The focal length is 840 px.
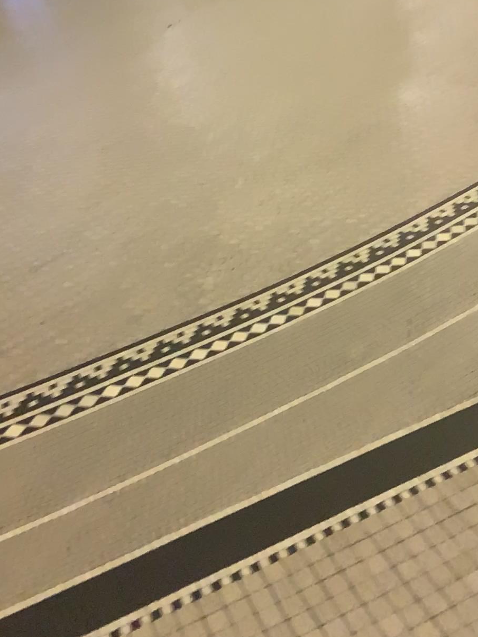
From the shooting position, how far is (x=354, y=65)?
4078 mm

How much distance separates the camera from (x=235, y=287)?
252 centimetres

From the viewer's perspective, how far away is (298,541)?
1683mm

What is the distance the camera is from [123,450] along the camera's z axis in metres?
2.01

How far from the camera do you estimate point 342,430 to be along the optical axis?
76.4 inches

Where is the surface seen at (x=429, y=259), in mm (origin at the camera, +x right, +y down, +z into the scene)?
(565, -172, 2461)

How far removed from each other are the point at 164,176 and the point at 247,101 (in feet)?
2.67

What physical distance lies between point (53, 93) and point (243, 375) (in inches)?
113

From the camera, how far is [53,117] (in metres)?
4.18

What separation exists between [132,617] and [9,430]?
0.71 metres

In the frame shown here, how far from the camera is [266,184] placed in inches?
122

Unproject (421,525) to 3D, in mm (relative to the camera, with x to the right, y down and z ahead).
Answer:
(358, 404, 1663)

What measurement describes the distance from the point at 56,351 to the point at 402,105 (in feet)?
6.36

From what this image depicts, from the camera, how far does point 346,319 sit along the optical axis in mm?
2290

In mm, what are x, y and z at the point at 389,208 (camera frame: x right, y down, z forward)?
(504, -367, 2772)

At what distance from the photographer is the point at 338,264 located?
2.53 meters

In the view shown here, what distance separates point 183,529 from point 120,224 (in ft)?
4.92
